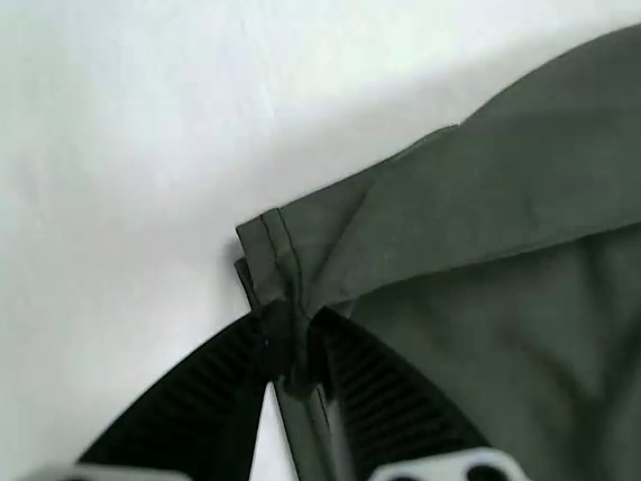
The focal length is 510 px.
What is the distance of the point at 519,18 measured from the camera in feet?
0.645

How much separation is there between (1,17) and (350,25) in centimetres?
16.3

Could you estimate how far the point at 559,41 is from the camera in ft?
0.636

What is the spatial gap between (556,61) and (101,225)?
0.197m

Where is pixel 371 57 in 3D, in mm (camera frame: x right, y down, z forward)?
(20, -74, 206)

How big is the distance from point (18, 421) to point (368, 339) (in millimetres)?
194

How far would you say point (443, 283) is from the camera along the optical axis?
0.202 metres

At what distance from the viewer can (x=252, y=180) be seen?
0.212 m

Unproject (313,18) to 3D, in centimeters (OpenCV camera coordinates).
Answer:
(-0.3, -9.1, 21.0)

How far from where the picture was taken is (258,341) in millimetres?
115

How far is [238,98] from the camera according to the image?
0.214 metres

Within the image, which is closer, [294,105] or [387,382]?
[387,382]

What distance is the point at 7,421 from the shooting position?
0.753ft

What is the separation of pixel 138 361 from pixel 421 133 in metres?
0.152

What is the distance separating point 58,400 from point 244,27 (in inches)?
7.12

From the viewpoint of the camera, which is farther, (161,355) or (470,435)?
(161,355)

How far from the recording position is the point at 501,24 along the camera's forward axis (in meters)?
0.198

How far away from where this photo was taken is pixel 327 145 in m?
0.207

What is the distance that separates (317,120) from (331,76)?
0.019 meters

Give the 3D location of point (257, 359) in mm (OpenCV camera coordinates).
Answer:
(-14, 26, 110)

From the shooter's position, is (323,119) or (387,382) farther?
(323,119)
